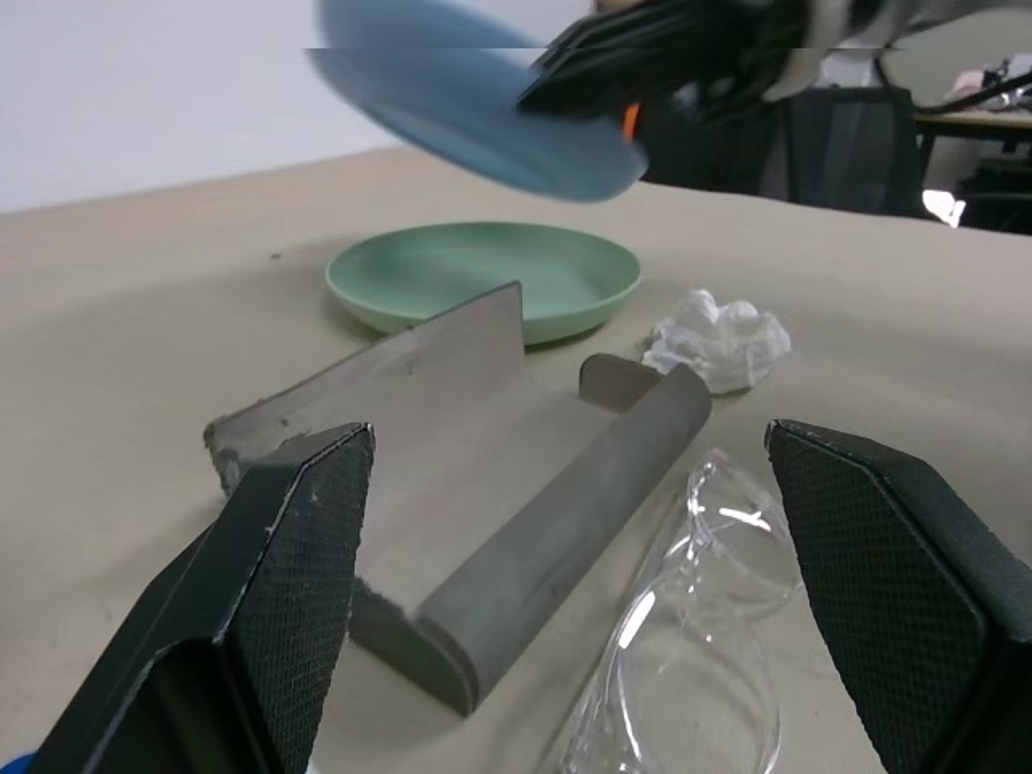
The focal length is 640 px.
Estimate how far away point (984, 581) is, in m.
0.059
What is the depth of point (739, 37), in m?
0.237
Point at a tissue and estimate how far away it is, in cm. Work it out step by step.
Position in the image: (732, 345)
Opposite edges: (662, 320), (771, 364)
Size in pixels = sqrt((771 - 662)**2 + (364 - 320)**2) = 118 px
Actual size ~ 6.0 cm
Depth = focal length * actual size / size in pixels = 640 * 6.0 / 118 = 32.5 cm
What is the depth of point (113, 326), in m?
0.375
